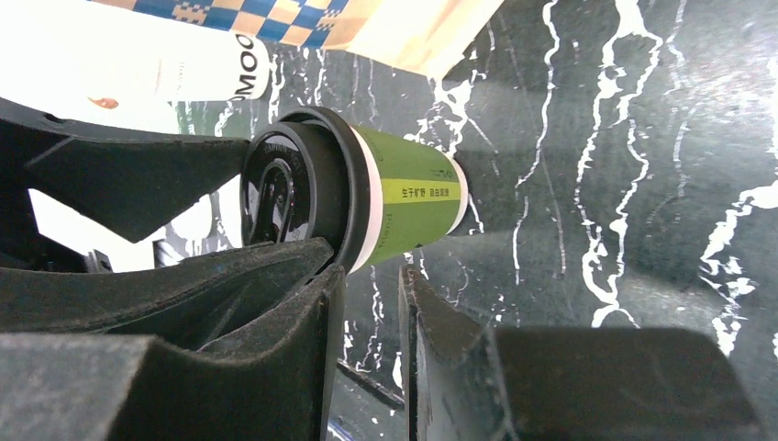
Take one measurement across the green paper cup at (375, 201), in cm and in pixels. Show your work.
Actual span ≈ 12.6 cm
Edge pixels: (246, 165), (458, 224)
Apparent span = √((458 − 246)² + (224 − 165)²) = 220 px
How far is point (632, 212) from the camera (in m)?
0.196
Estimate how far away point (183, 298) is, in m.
0.118
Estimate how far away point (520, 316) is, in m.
0.246
